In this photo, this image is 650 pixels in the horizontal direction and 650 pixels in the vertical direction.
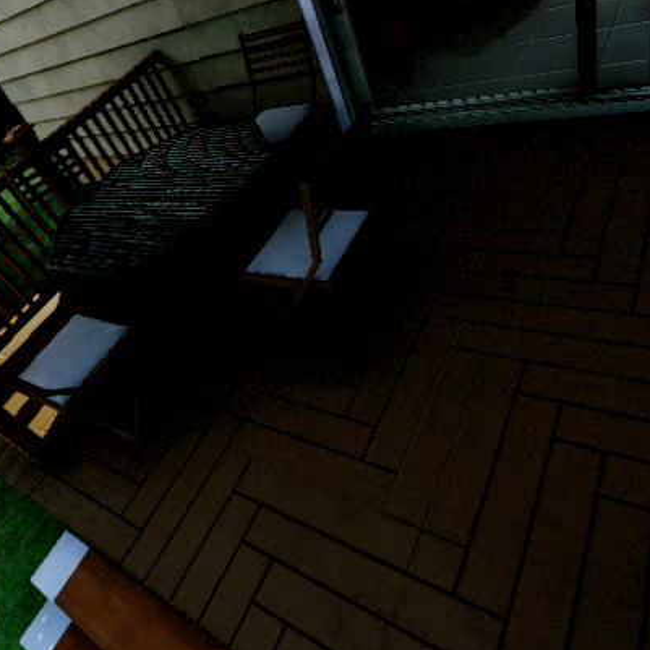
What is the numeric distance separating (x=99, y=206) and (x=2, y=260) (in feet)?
11.9

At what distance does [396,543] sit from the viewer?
175 cm

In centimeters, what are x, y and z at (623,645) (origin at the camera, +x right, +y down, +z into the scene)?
(71, 78, 145)

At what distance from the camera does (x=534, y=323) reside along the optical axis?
7.01 ft

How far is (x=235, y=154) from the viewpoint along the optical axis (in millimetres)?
2333

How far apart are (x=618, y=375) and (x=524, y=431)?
1.22 ft

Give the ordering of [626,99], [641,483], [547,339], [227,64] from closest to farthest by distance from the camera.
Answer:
[641,483], [547,339], [626,99], [227,64]

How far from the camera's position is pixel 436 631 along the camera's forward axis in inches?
61.9

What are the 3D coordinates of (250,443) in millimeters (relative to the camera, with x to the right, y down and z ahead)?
(-324, 482, 2177)

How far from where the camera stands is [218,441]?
2232mm

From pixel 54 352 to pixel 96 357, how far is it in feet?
0.85

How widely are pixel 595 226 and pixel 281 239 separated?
1.36 meters

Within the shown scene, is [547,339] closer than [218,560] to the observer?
No

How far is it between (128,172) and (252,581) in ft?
6.75

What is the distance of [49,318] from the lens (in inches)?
132

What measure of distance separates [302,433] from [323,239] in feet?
2.57

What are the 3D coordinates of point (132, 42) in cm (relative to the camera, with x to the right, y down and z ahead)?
(-157, -228, 385)

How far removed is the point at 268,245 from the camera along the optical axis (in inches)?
85.8

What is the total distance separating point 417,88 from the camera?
3787 mm

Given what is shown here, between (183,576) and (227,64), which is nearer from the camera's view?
(183,576)

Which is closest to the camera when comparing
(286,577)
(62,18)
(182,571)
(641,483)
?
(641,483)

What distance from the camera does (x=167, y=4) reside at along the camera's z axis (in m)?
3.43

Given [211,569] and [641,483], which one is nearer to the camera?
[641,483]
